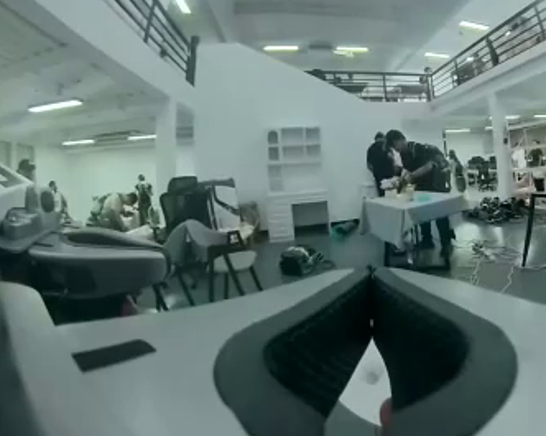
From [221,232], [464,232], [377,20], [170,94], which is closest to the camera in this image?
[221,232]

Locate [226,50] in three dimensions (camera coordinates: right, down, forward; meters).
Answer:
(-1.172, -3.216, 4.466)

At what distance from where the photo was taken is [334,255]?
132.59 inches

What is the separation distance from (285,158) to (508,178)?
449.7 cm

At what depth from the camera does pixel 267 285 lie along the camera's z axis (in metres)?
2.792

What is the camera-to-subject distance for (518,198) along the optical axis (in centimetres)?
322.5

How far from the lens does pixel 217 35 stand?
21.910 feet

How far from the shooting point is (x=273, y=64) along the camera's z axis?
14.470 ft

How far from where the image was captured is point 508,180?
3.354m

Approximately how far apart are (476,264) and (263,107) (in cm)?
428.7

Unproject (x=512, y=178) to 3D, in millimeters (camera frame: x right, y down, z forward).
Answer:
(4563, -484, 3336)

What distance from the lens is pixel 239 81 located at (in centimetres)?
451.2

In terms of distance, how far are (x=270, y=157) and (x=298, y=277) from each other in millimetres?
2516

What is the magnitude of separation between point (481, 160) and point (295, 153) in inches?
269.68

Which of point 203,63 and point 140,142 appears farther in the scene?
point 140,142

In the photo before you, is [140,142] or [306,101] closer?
[306,101]

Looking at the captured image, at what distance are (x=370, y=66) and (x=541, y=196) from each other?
932.1cm

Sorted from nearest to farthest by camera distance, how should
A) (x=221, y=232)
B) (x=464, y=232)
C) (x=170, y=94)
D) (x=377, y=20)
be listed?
(x=221, y=232), (x=464, y=232), (x=170, y=94), (x=377, y=20)

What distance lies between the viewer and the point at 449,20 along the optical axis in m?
4.602

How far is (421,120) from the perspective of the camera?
18.776ft

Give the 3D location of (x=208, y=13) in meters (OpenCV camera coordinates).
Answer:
(-2.305, -5.385, 5.795)

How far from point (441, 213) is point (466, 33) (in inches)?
333.33
